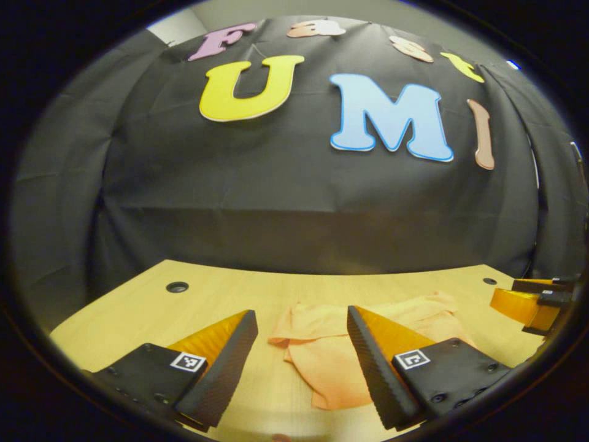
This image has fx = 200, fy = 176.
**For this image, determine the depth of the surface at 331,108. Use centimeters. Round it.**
45 cm, roughly.

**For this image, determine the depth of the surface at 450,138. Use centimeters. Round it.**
40 cm, roughly.

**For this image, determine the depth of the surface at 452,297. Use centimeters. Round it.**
33 cm, roughly.

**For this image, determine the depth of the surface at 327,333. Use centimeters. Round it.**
26 cm, roughly.

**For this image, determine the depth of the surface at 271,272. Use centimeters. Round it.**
54 cm, roughly.

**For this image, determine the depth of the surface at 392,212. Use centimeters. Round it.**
47 cm, roughly.

